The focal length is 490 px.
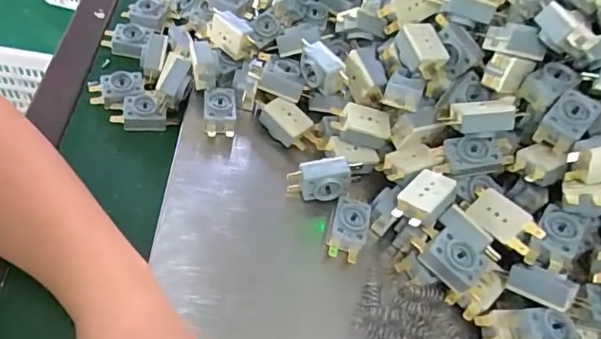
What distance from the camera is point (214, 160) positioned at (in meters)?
0.400

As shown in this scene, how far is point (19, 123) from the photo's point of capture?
32.2 centimetres

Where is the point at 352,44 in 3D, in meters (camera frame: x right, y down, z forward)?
(0.043, -0.107, 0.426)

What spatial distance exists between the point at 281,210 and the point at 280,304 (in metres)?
0.077

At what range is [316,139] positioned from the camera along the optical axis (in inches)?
16.50

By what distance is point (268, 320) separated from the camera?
1.101 ft

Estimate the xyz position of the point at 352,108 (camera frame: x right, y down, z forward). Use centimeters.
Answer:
(4.1, -4.9, 40.1)

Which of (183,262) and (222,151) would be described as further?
(222,151)

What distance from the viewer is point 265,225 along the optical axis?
1.240 feet

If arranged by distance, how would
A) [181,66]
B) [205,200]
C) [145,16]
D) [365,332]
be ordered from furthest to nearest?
1. [145,16]
2. [181,66]
3. [205,200]
4. [365,332]

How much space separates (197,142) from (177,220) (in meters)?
0.076

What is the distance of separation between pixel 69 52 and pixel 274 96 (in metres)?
0.322

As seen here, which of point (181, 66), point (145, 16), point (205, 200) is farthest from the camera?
point (145, 16)

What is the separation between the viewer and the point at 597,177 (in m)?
0.361

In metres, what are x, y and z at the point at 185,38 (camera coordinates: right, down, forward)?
(-0.114, -0.129, 0.471)

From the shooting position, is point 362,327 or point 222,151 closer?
point 362,327

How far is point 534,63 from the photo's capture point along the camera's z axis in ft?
1.301

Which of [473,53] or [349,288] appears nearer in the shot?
[349,288]

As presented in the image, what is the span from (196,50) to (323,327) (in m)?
0.247

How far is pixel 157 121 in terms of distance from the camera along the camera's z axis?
42.5 centimetres

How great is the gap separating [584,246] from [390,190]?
14.0 cm

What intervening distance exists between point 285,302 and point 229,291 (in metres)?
0.041

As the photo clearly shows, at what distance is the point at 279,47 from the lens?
0.429 metres
